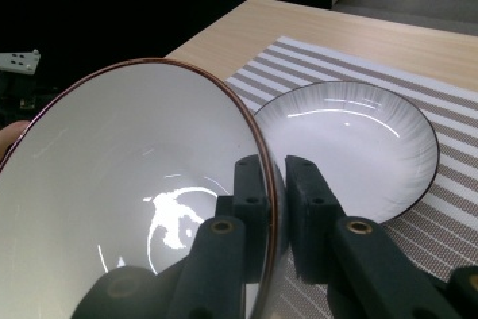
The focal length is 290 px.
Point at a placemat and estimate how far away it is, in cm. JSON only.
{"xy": [466, 226], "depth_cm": 23.0}
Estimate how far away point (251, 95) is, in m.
0.399
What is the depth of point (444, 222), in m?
0.236
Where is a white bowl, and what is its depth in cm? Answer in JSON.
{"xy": [343, 125], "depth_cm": 31.7}
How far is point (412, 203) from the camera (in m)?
0.221
